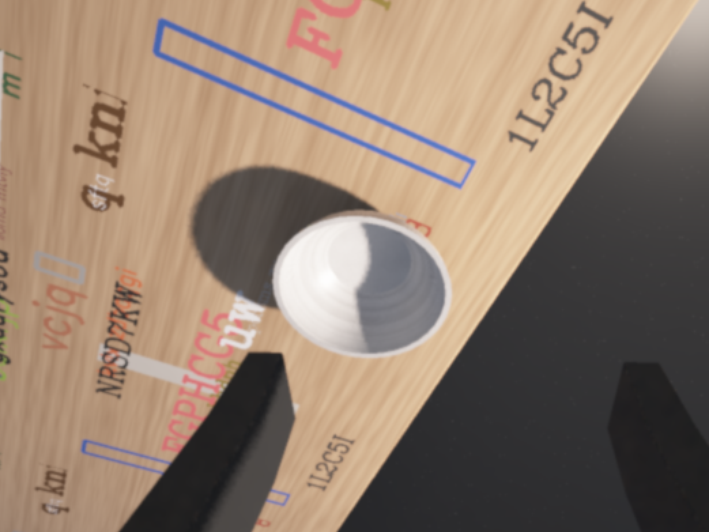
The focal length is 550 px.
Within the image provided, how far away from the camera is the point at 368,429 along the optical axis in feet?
1.258

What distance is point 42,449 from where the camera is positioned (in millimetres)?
436

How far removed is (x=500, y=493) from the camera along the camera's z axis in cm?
164.1

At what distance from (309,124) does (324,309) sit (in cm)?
9.9

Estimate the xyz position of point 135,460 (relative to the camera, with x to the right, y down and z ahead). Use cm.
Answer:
(-15.5, 14.1, 43.2)

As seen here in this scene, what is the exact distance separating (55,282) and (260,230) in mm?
127

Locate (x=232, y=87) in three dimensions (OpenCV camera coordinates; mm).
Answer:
(-54, -81, 258)

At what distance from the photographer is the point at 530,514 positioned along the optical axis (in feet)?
5.544

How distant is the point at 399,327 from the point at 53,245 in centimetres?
19.1

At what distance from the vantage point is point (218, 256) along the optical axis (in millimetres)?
314

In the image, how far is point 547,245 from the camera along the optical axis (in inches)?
44.25

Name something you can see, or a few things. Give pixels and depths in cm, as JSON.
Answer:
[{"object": "bowl", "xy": [362, 285], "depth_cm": 30.7}]

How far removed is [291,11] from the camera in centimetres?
23.5

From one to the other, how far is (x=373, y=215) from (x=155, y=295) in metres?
0.153

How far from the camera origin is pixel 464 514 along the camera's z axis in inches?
67.91
